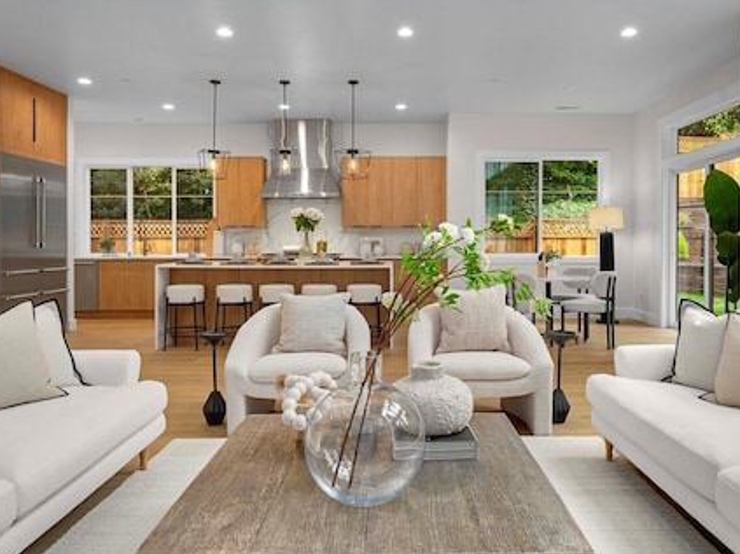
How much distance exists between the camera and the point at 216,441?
3485mm

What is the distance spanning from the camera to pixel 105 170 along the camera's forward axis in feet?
30.9

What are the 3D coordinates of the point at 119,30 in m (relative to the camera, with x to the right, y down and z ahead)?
(-2.13, -2.10, 5.04)

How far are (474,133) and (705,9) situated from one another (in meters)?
4.01

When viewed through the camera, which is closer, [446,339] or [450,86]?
[446,339]

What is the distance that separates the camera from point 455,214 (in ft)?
27.8

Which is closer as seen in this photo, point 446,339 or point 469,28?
point 446,339

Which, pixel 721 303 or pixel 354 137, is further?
pixel 354 137

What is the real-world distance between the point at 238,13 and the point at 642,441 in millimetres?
4101

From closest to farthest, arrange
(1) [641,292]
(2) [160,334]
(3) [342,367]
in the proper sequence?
(3) [342,367] < (2) [160,334] < (1) [641,292]

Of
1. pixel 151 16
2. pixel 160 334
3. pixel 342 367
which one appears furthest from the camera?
pixel 160 334

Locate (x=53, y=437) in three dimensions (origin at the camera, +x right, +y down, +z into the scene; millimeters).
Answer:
(-1145, 579, 2212)

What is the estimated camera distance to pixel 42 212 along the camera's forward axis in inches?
264

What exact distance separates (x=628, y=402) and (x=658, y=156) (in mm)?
5963

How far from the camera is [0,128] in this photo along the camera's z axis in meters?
6.03

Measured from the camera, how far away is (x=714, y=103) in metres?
6.28

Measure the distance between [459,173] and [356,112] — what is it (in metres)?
1.68

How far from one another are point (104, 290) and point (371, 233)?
4031 millimetres

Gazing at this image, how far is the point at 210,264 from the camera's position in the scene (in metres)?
6.72

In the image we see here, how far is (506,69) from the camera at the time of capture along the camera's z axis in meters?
6.22

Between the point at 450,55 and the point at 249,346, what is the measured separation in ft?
11.9

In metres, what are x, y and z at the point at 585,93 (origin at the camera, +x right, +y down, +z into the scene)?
(2.62, -2.24, 7.26)

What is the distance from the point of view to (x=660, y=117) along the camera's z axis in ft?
24.9
